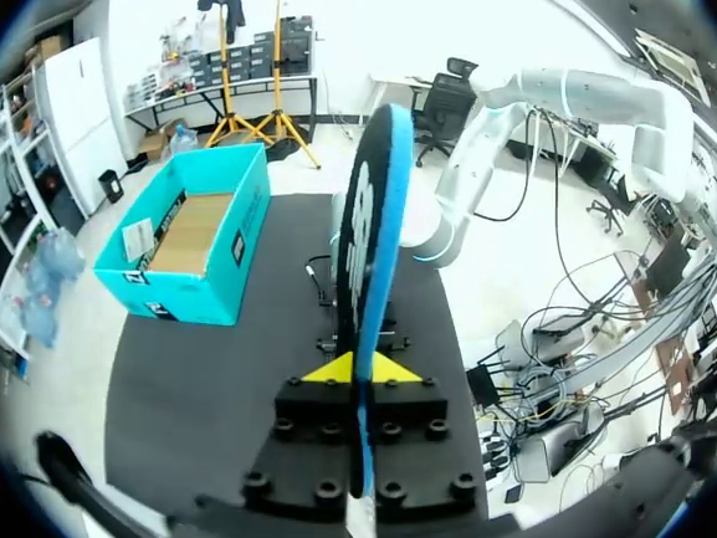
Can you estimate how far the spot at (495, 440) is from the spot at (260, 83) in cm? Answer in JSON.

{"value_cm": 379}

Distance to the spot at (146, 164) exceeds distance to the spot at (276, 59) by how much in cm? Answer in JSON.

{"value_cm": 70}

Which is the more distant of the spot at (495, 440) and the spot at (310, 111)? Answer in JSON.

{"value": "spot at (310, 111)"}

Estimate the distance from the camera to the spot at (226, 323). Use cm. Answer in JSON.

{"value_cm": 43}

